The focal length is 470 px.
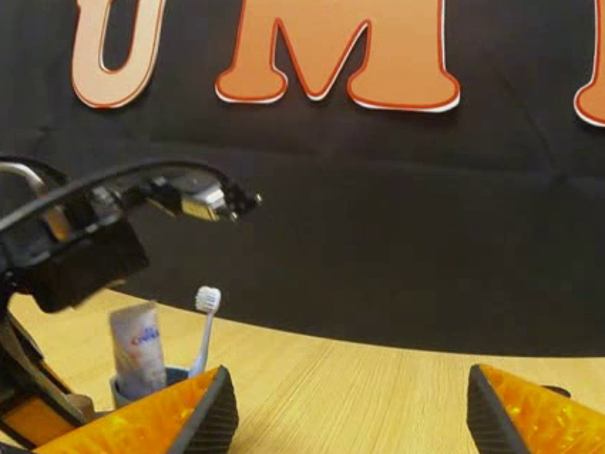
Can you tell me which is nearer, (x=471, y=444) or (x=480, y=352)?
(x=471, y=444)

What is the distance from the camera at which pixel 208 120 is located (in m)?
0.684

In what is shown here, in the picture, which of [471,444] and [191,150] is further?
[191,150]

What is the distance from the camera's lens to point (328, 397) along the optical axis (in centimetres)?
45.1

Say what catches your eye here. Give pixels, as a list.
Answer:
- cup (135, 389)

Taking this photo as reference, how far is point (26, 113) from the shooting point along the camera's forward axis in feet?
2.838

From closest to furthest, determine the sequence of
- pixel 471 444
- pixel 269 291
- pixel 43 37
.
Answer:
pixel 471 444, pixel 269 291, pixel 43 37

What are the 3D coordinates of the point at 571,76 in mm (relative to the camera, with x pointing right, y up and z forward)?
(324, 202, 449)

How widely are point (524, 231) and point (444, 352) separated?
0.721 ft

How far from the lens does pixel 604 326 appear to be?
49.3cm

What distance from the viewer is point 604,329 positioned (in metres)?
0.493

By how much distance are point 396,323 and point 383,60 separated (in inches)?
16.01

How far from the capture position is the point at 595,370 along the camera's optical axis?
1.544 feet

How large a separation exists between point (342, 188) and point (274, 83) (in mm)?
201

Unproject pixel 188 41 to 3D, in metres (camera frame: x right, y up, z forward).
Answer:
(-0.196, 0.339, 0.675)

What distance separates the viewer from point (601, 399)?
394 mm

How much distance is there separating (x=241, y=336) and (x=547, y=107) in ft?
1.759

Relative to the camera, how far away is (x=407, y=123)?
553 mm
